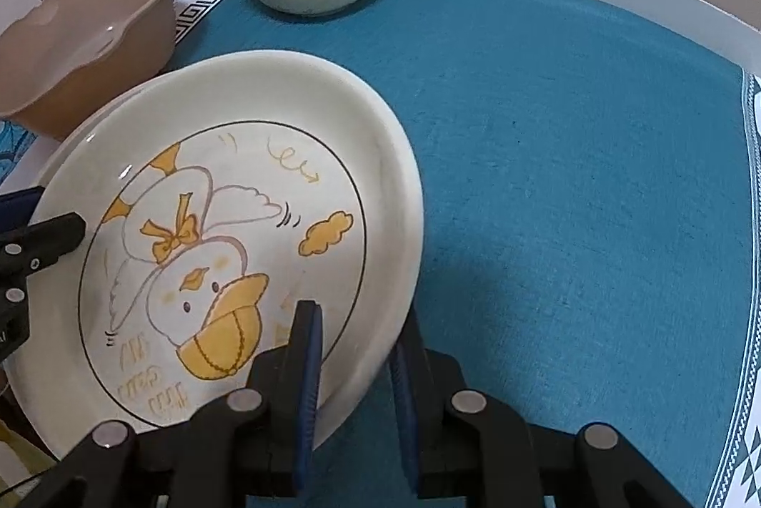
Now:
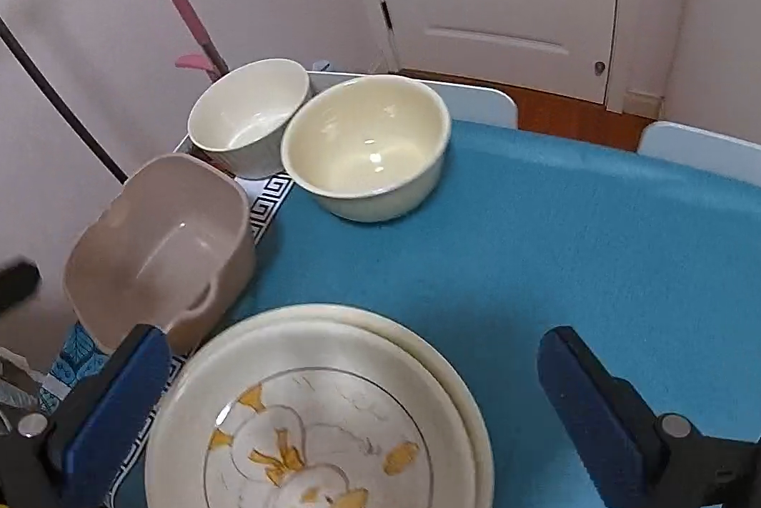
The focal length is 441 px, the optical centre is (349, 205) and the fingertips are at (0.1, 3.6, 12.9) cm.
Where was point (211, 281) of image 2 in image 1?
[119, 27]
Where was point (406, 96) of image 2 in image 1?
out of view
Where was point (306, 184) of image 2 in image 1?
out of view
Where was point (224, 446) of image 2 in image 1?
[119, 218]
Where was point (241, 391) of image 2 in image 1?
[156, 153]
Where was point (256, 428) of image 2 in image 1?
[159, 195]
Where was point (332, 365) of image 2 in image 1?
[264, 116]
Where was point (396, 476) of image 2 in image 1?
[312, 258]
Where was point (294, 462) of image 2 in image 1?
[187, 234]
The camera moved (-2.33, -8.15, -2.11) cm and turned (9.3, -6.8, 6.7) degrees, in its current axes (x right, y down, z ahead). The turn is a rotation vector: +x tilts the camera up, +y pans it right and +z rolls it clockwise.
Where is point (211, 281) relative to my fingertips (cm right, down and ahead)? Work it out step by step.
Match in image 1: (119, 27)
Lens distortion: too large to triangulate
Estimated depth: about 24.6 cm
Right of the camera: about -8.1 cm
Down from the camera: about 4.5 cm
Offset = (right, down, depth) - fingertips = (-8.1, 4.5, 24.6) - (0.1, 3.6, 12.9) = (-8.2, 0.9, 11.7) cm
Between the fingers? no
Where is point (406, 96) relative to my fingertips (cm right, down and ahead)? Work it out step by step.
Match in image 1: out of view, so can't triangulate
Estimated depth: about 29.1 cm
Right of the camera: about 3.9 cm
Down from the camera: about -7.4 cm
Offset = (right, down, depth) - fingertips = (3.9, -7.4, 29.1) - (0.1, 3.6, 12.9) = (3.8, -11.0, 16.2) cm
Between the fingers? no
